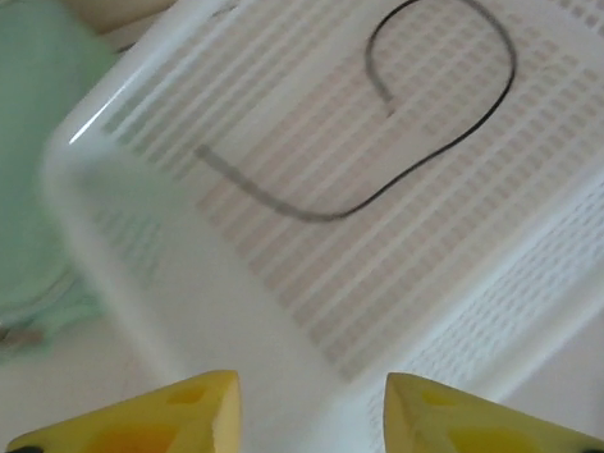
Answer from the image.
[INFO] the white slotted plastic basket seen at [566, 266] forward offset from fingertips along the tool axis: 13.2 cm
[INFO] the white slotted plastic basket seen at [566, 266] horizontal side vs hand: Right
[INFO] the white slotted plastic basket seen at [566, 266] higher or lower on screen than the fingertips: Higher
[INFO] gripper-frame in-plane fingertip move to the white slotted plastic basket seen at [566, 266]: Right by 11.9 cm, then down by 5.5 cm
